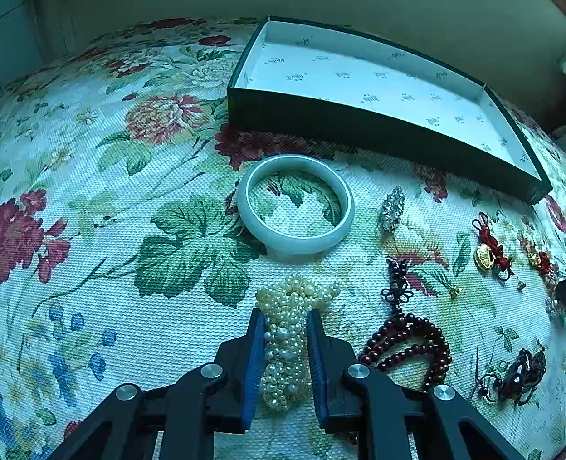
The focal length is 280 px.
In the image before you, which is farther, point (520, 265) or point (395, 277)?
point (520, 265)

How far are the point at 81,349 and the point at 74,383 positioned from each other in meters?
0.019

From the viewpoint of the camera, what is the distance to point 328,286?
0.465 ft

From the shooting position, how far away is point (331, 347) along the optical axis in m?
0.086

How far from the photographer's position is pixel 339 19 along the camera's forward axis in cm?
44.8

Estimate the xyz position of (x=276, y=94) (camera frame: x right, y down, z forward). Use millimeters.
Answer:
(-5, -91, 172)

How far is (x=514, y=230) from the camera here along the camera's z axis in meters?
0.193

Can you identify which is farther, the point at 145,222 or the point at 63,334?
the point at 145,222

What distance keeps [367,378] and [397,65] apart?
0.387 metres

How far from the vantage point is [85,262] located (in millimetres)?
131

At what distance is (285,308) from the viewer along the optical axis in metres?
0.126

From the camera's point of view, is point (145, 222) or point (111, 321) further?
point (145, 222)

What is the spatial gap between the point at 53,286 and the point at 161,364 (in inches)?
3.31

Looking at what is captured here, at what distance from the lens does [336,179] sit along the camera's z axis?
6.77 inches

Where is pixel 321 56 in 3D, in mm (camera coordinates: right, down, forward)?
(45, -212, 291)

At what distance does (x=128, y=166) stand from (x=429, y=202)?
0.218m

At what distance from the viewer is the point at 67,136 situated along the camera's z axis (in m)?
0.182

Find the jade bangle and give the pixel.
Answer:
[295,203]
